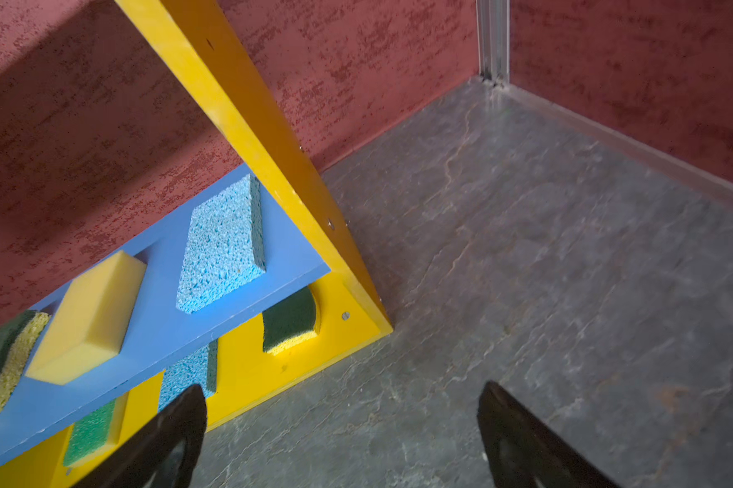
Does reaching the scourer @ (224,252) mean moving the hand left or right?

Left.

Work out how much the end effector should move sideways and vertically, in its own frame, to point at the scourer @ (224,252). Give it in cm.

Left by 9.0 centimetres; down by 2.4 centimetres.

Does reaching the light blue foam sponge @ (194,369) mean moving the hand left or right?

Left.

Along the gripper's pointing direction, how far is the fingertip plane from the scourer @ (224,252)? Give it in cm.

Approx. 14.4 centimetres.

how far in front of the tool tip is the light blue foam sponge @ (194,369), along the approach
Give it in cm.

Approx. 18.9 centimetres.

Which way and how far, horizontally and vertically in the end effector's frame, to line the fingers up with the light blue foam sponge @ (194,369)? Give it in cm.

Left by 17.6 centimetres; down by 20.6 centimetres.

